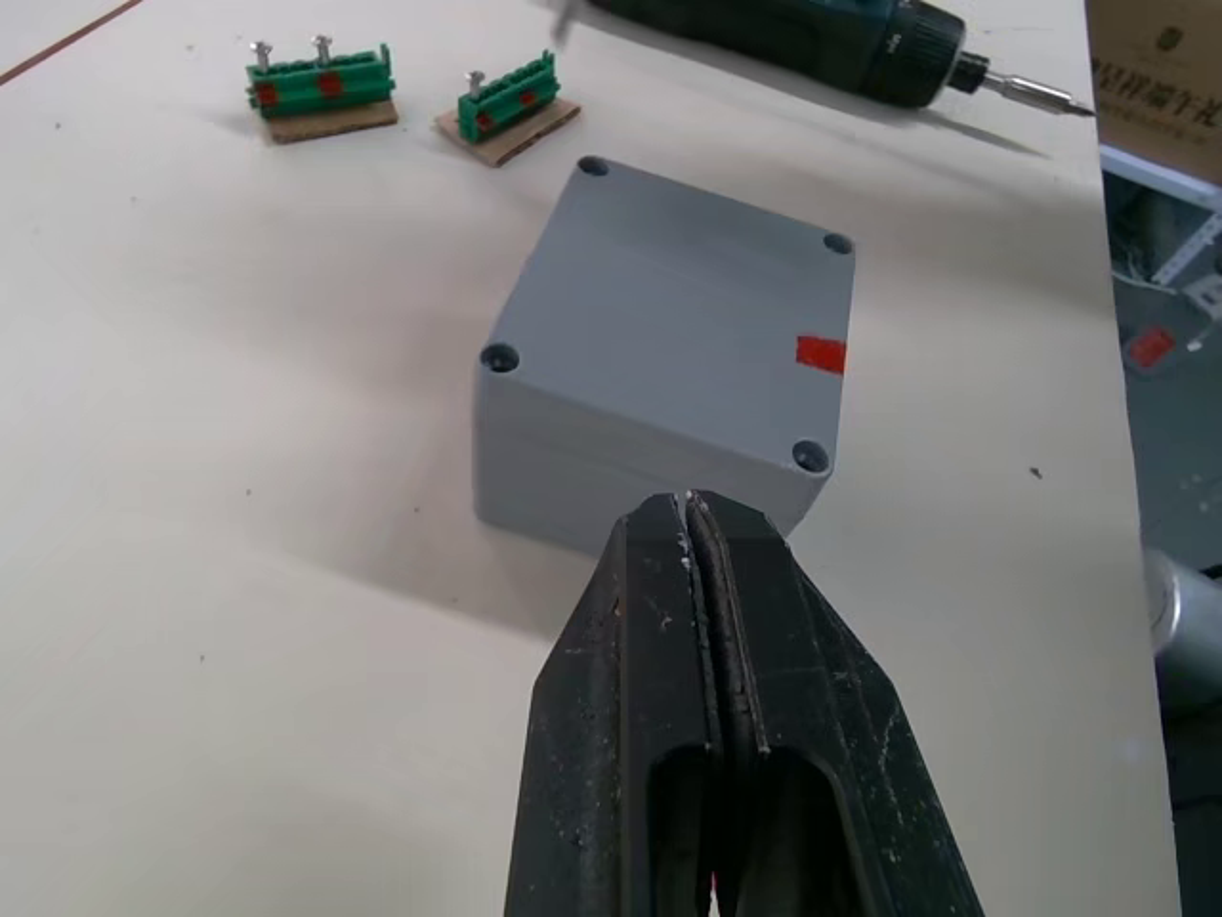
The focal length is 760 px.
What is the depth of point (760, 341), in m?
0.160
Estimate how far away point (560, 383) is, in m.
0.144
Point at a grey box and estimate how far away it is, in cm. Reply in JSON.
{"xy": [659, 358], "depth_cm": 15.2}
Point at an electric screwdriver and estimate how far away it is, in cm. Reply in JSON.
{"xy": [892, 52], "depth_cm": 30.9}
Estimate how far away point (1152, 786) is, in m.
0.181
